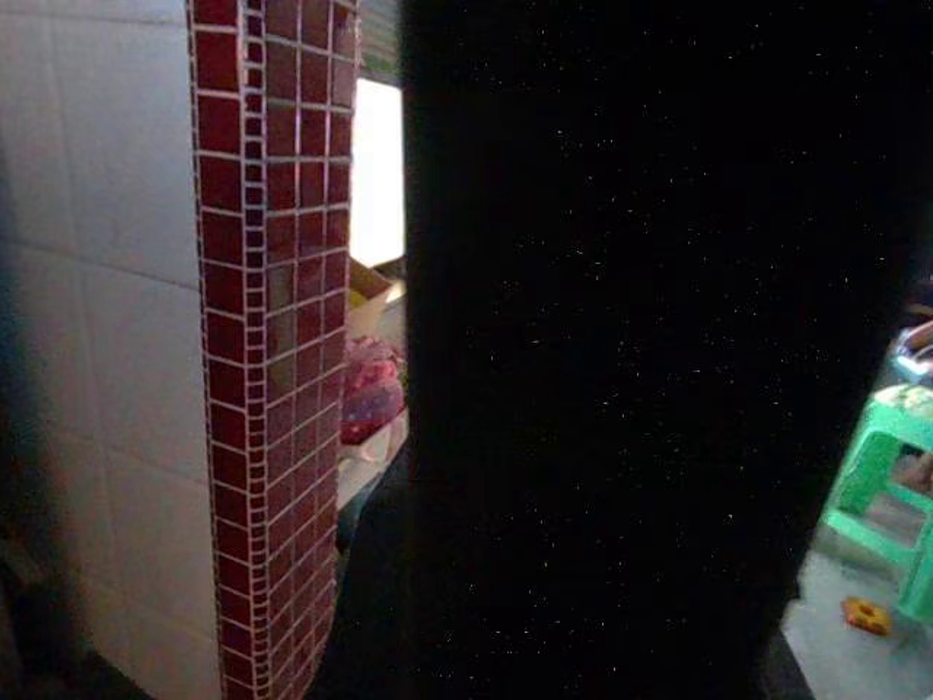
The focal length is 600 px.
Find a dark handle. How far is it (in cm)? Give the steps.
Pixel: (643, 352)
Opposite edges: (408, 320), (872, 384)
Apparent size = √((872 - 408)² + (384 - 320)²) = 468 px
Actual size ≈ 4.2 cm
Distance = focal length · actual size / apparent size = 600 · 4.2 / 468 = 5.4 cm
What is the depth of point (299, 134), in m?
0.532
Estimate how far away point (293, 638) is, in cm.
75.6
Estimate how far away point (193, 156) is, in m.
0.513
